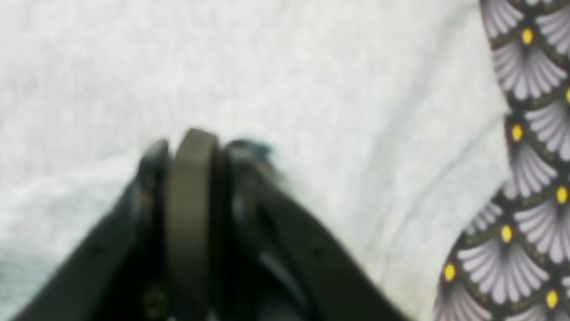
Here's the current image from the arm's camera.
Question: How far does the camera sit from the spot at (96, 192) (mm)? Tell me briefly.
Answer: Seen from the camera, the spot at (96, 192) lies at a depth of 166 millimeters.

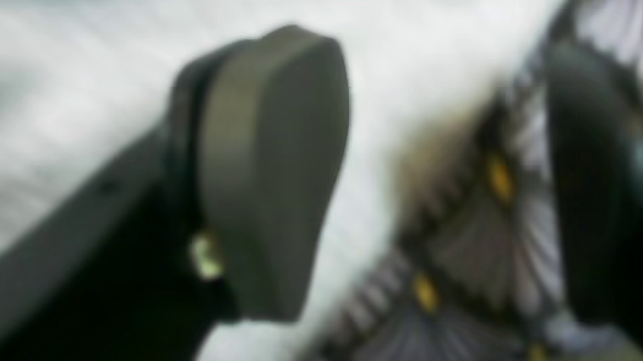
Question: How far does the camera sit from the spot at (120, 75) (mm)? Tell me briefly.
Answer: Seen from the camera, the spot at (120, 75) lies at a depth of 154 millimeters.

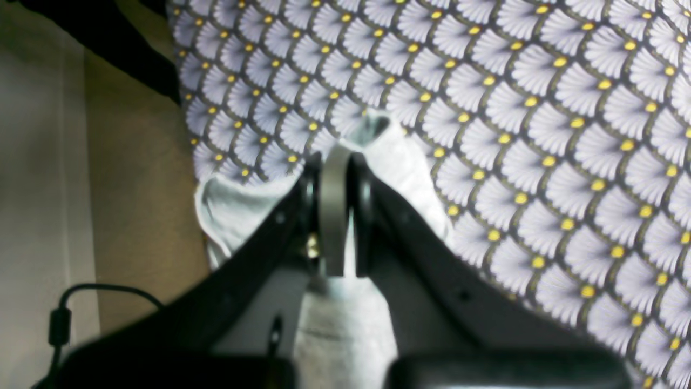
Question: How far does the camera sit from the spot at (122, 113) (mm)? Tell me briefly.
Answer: Seen from the camera, the spot at (122, 113) lies at a depth of 1219 millimeters.

